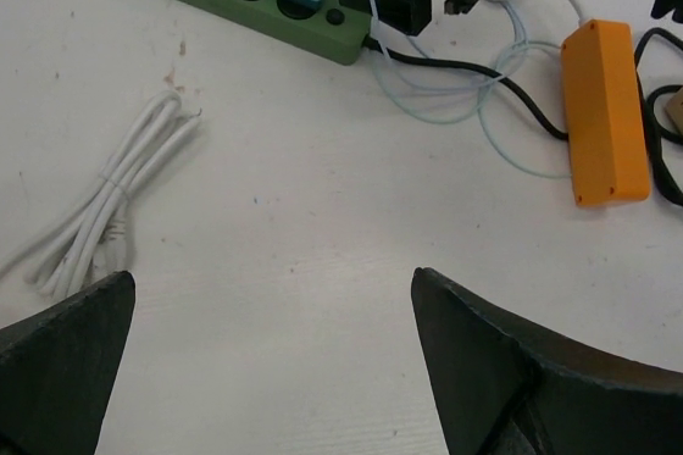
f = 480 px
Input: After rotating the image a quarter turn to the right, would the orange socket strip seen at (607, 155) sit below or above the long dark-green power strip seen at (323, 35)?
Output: below
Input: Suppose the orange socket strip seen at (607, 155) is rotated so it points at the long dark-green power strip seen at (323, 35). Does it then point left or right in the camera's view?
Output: left
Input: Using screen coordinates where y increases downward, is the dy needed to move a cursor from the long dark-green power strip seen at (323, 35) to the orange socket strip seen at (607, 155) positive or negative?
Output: positive
